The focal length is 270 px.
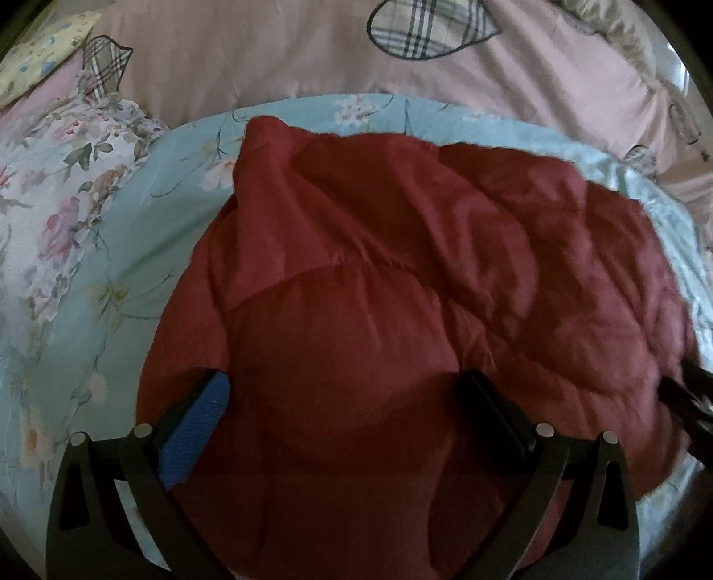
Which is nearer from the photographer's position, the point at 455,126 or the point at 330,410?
the point at 330,410

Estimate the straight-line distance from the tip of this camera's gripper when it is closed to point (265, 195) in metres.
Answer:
0.100

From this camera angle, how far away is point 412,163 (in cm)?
15.3

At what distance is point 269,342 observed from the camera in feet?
0.356

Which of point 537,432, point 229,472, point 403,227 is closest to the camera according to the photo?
point 537,432

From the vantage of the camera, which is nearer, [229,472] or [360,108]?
[229,472]

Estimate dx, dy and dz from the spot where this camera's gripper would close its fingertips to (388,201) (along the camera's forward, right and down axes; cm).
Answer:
(0.3, 2.2, -8.1)

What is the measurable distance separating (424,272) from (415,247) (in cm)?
1.3

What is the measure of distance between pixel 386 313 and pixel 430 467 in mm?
65

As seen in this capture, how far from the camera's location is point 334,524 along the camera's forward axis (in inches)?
2.86

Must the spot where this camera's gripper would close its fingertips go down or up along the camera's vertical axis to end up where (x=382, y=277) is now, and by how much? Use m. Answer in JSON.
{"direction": "up", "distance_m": 0.042}

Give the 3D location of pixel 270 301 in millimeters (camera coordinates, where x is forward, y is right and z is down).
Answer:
(116, -32, 4)

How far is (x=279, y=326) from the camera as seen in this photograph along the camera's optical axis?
0.111m

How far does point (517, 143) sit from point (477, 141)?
0.079 m

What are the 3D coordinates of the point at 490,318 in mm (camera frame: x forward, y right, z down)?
(110, 65, 11)

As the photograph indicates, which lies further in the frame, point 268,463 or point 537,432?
point 268,463

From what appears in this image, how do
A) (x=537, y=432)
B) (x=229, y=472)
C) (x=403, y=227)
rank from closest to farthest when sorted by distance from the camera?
1. (x=537, y=432)
2. (x=229, y=472)
3. (x=403, y=227)

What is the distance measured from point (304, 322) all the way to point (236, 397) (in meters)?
0.043

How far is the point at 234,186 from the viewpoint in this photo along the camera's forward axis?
15.1cm

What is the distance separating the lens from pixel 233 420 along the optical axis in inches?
3.87

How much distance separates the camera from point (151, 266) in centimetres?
24.2

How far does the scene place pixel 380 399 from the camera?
0.097 metres

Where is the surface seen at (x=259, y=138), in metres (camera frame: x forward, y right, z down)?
(0.167, -0.060, -0.109)

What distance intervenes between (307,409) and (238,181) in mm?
133

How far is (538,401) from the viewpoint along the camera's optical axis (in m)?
0.093

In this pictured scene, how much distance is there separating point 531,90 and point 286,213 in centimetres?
45.9

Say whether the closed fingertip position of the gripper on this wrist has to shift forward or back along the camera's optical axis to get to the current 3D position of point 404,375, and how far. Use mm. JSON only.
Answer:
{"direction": "back", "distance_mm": 29}
